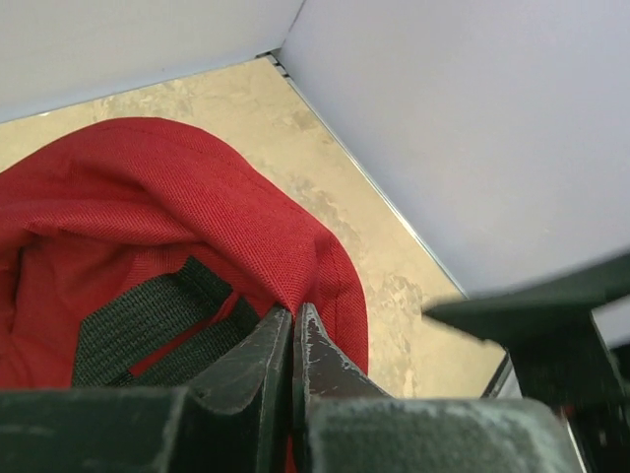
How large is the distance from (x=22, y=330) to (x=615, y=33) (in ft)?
2.149

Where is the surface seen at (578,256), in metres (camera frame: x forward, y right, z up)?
(0.652, 0.409, -0.031)

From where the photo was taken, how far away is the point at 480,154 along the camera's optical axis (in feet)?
2.232

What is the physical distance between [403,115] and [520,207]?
24.8 centimetres

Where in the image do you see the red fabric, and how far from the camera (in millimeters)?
[141, 196], 175 millimeters

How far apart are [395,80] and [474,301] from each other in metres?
0.595

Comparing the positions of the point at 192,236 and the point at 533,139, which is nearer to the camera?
the point at 192,236

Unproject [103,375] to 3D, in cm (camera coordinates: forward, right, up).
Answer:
(14.8, -7.4, -4.9)

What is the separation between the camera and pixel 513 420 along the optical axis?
32 millimetres

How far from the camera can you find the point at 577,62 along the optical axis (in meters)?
0.544

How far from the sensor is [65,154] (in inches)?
7.31

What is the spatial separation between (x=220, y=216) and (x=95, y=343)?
2.50 inches

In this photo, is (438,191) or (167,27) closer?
(167,27)

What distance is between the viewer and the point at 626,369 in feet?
0.691

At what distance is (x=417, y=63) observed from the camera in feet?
2.236

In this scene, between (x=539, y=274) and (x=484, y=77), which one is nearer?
(x=484, y=77)

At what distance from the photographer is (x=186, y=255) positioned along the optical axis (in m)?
0.171

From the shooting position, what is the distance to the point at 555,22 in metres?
0.540
